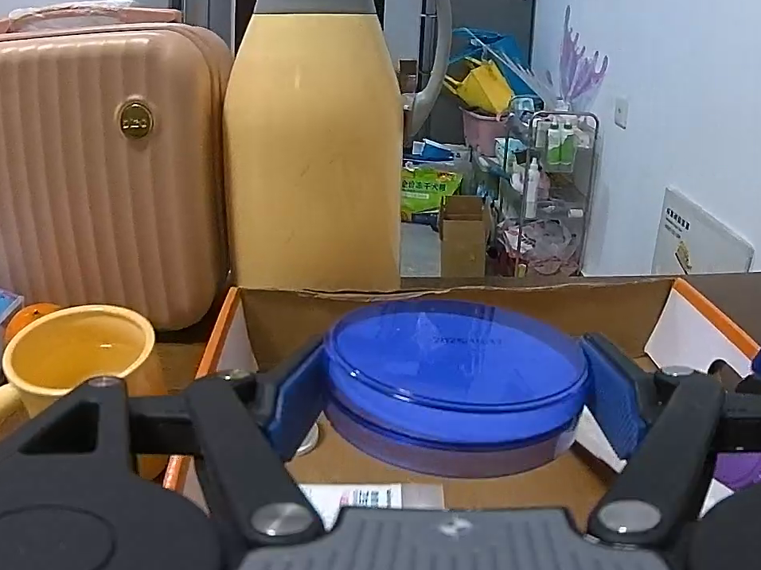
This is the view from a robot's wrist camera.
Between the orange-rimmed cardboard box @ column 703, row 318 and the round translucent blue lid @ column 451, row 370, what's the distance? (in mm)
Straight line: 317 mm.

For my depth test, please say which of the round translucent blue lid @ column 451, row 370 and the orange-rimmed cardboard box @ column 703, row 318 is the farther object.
The orange-rimmed cardboard box is deeper.

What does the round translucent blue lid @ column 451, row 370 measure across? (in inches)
The round translucent blue lid @ column 451, row 370: about 2.3 in.

